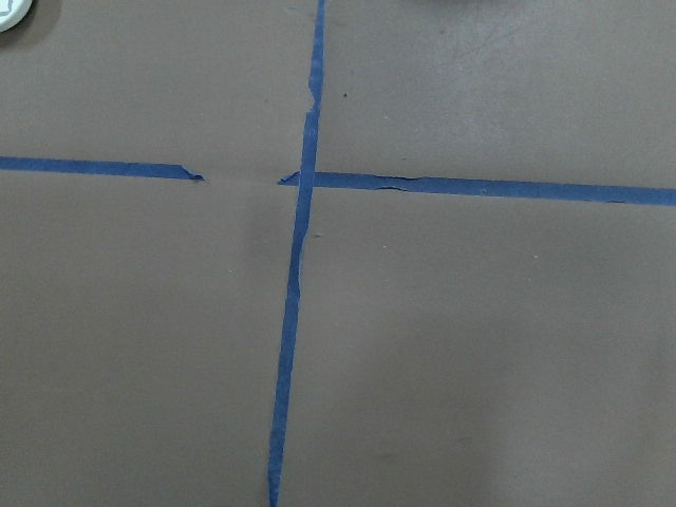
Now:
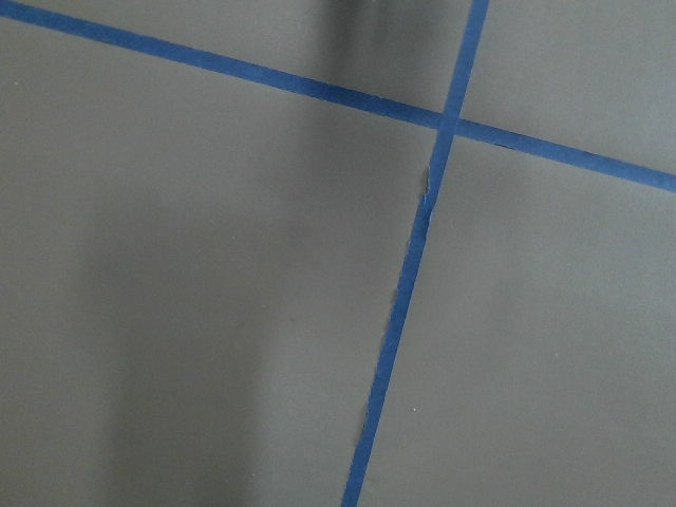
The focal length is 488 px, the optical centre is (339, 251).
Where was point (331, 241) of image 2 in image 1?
out of view
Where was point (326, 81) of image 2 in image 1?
out of view
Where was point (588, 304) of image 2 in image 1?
out of view
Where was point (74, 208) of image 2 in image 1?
[616, 370]
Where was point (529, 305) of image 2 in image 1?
out of view
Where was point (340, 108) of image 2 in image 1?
out of view
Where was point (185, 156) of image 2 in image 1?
out of view
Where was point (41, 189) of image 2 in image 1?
[578, 355]
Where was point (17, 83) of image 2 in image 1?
[536, 256]
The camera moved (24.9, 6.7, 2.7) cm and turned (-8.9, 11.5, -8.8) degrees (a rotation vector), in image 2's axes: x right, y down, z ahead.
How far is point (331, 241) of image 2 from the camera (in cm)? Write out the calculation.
Match in image 1: out of view, so can't triangulate
Depth ≈ 29.8 cm
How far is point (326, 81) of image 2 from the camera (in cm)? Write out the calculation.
Match in image 1: out of view, so can't triangulate
Depth ≈ 29.1 cm
